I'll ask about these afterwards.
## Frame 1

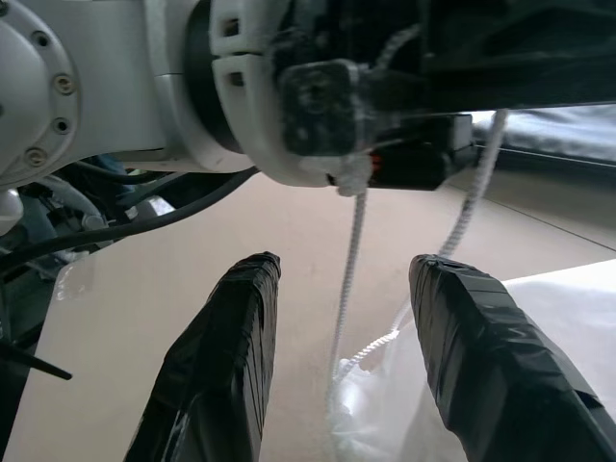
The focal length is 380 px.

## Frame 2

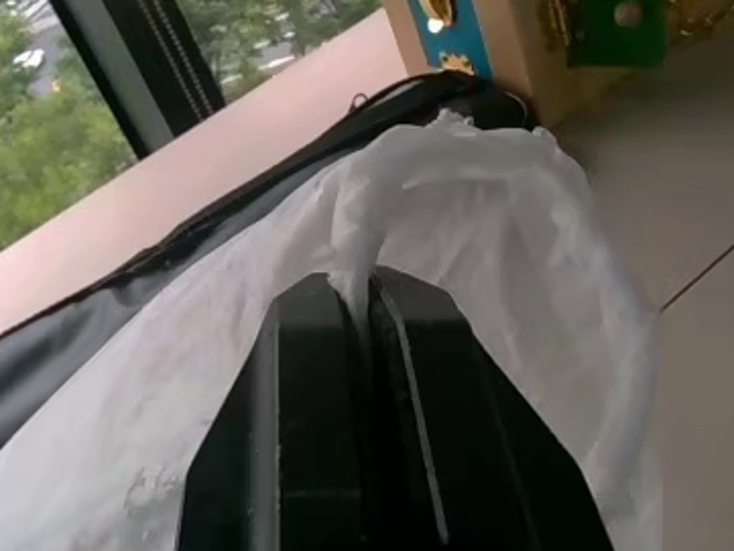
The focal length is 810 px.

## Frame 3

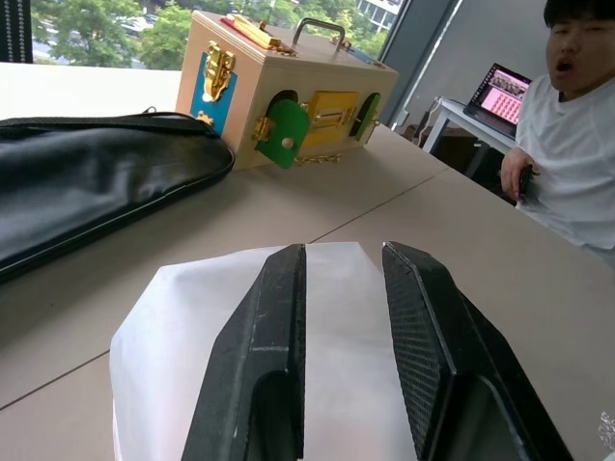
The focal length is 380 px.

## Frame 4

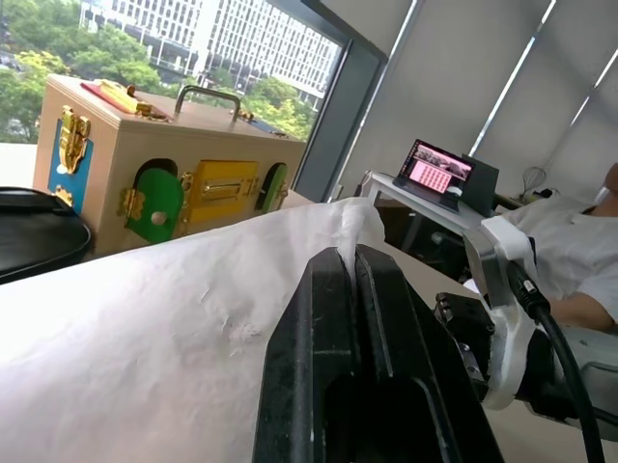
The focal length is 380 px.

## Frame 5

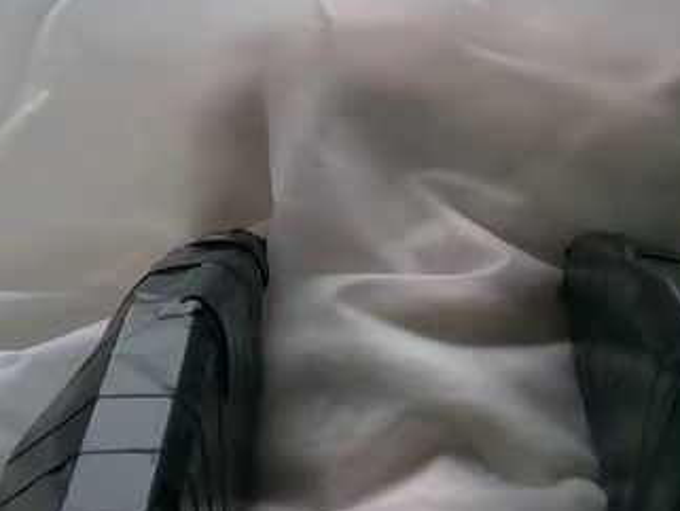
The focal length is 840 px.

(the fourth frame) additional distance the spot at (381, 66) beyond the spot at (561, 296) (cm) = 57.8
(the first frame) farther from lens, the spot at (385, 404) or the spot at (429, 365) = spot at (385, 404)
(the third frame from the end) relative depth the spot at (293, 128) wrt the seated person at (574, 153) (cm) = -52.0
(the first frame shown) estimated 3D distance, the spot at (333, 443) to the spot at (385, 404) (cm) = 3.2
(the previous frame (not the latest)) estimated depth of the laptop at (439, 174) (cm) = 159.8
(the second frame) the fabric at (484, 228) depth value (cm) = 12.9
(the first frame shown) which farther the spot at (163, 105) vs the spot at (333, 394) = spot at (333, 394)
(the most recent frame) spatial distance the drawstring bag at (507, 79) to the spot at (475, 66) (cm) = 0.4
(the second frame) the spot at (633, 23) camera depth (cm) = 38.4
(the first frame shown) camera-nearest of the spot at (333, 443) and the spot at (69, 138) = spot at (69, 138)
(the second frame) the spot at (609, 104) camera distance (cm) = 43.5
